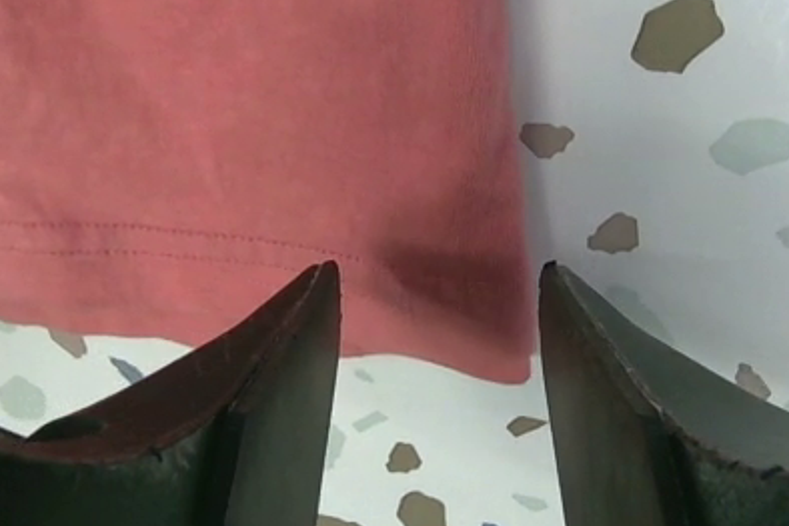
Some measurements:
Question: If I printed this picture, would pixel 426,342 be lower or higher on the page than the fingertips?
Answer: Lower.

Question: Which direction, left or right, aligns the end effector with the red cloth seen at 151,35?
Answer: left

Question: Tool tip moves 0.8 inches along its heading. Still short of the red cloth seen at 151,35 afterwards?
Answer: Yep.

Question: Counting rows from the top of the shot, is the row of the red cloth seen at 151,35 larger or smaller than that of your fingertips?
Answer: Smaller.

